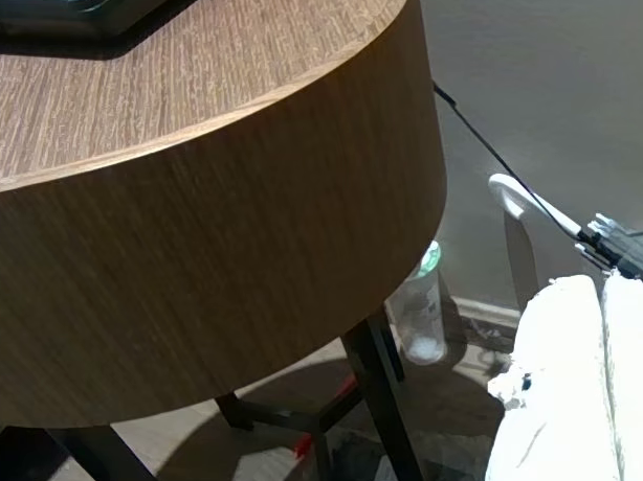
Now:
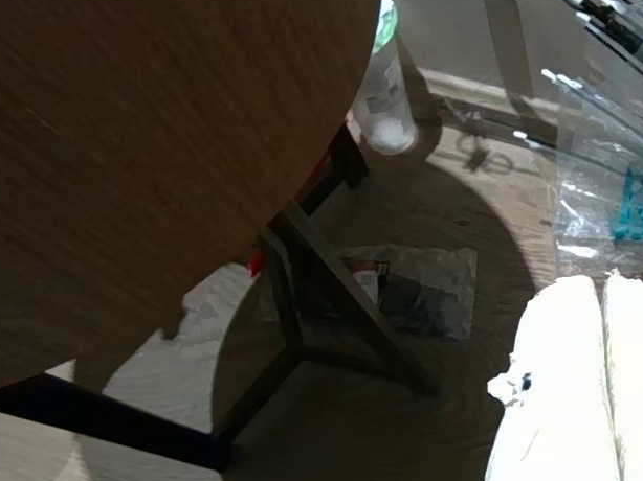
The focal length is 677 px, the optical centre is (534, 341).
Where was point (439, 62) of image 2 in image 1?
[469, 291]
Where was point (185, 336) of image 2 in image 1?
out of view
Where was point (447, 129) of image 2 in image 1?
[471, 346]
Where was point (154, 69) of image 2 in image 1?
[331, 203]
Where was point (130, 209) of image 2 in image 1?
[295, 286]
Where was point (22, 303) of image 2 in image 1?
[218, 338]
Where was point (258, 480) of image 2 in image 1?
out of view
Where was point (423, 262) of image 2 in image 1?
[446, 447]
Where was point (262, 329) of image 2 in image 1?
out of view
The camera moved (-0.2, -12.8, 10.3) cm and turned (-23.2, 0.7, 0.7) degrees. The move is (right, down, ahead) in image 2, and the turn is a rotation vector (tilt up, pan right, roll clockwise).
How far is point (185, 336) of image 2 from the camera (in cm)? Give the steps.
Same point in image 1: out of view, so can't triangulate
Depth by eye ≈ 74.7 cm
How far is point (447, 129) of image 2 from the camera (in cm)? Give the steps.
Same point in image 1: (471, 346)
Lens distortion: small
Corrected for the turn = (471, 346) rotated by (23.2, -0.7, -0.7) degrees = (455, 57)
Shift in y = 57 - 129 = -72 px
Pixels from centre = 57 - 341 = -284 px
Depth = (focal length * move down - pixels from centre * move ahead) / shift = (677 * (-12.8) - (-284) * 10.3) / (-72) = (-8665.6 - (-2925.2)) / (-72) = -5740.4 / (-72) = 79.7 cm
